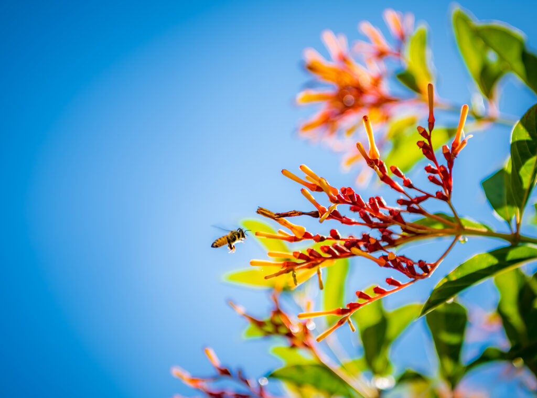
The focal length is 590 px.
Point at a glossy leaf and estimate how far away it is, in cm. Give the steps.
Location: (476, 54)
Edges: (455, 10), (493, 96)
Span in the image = √((493 - 455)² + (96 - 10)²) = 94 px
True span ≈ 4.0 cm
Distance = focal length × true span / span in the image = 590 × 4.0 / 94 = 25.1 cm
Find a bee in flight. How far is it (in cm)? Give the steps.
Location: (230, 239)
Edges: (211, 247), (248, 229)
Span in the image = √((248 - 211)² + (247 - 229)²) = 41 px
True span ≈ 1.4 cm
Distance = focal length × true span / span in the image = 590 × 1.4 / 41 = 20.1 cm
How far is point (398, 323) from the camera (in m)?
0.222
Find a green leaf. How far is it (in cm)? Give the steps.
Location: (272, 282)
Edges: (224, 279), (332, 261)
Span in the image = √((332 - 224)² + (279 - 261)²) = 109 px
True span ≈ 4.1 cm
Distance = focal length × true span / span in the image = 590 × 4.1 / 109 = 22.2 cm
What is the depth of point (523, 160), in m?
0.166
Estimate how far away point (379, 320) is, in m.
0.220
